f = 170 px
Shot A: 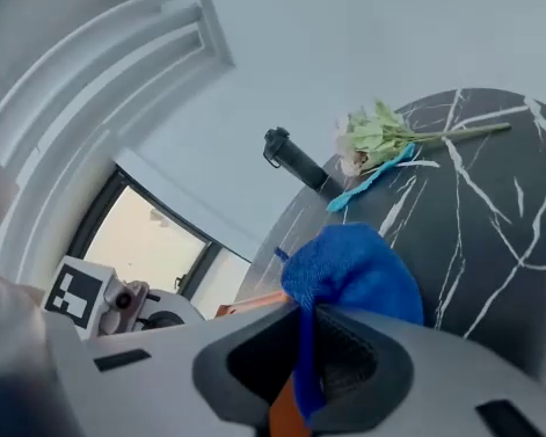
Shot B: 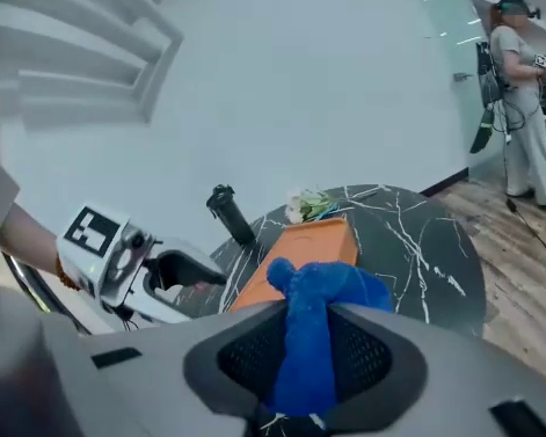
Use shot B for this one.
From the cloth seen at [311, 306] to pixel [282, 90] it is 50.8 inches.
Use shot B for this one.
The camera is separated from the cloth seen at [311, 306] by 3.8 inches.
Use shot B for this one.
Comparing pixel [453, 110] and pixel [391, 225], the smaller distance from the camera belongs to pixel [391, 225].
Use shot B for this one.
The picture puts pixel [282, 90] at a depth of 40.2 inches.
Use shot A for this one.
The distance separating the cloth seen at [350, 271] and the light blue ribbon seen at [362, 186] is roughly 8.1 inches.
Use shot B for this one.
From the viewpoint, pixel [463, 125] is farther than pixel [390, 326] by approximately 33.2 inches.
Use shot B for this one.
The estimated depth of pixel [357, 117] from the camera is 41.3 inches.
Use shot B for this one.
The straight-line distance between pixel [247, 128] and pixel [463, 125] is 75.1 inches.
